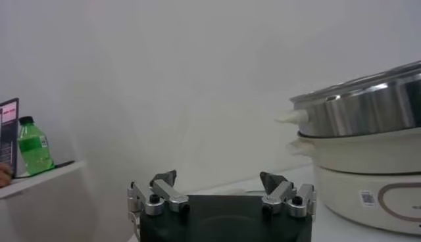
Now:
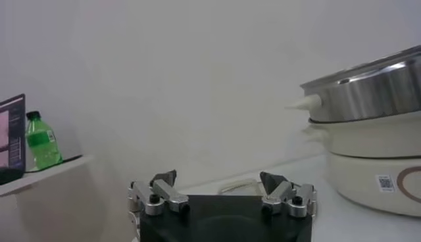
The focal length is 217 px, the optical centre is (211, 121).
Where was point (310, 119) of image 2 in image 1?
[299, 132]
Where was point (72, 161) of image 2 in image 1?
[64, 166]
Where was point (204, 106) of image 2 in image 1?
[197, 115]
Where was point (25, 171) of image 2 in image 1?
[15, 176]
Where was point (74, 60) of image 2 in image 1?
[70, 66]
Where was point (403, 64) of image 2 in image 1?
[386, 85]
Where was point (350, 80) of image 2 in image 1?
[336, 98]
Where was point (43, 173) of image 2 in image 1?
[35, 178]
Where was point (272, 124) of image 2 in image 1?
[264, 134]
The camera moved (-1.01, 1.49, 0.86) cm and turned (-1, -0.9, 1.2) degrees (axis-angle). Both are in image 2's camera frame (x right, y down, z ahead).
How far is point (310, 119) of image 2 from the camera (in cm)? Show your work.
In image 1: (299, 132)
Lens distortion: small
Without the rotation = (299, 132) rotated by (1, 0.9, -1.2) degrees = (303, 126)
Shift in x = 303 - 310 = -7 px, too small to triangulate
Depth: about 41.5 cm
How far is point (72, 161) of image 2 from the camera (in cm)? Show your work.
In image 1: (64, 166)
Lens distortion: small
Without the rotation = (64, 166) rotated by (1, 0.9, -1.2) degrees = (70, 165)
Shift in y = 165 - 161 = 4 px, too small to triangulate
Depth: about 61.9 cm
